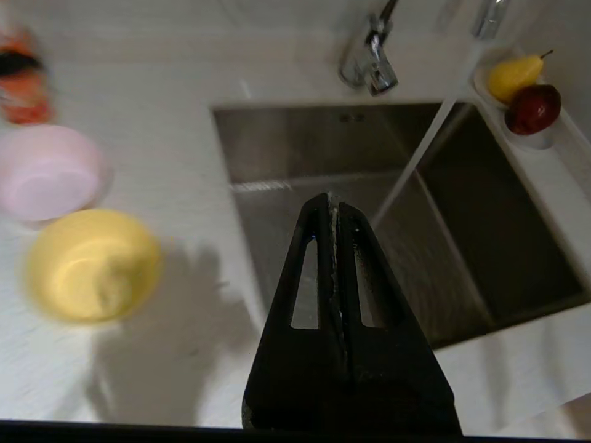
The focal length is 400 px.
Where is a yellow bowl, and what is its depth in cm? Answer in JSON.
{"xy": [93, 260], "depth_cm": 42.3}
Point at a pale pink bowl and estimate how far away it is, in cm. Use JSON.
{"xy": [44, 171], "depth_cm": 45.4}
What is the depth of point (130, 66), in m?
0.569
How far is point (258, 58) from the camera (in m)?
0.641
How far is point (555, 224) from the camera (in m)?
0.635
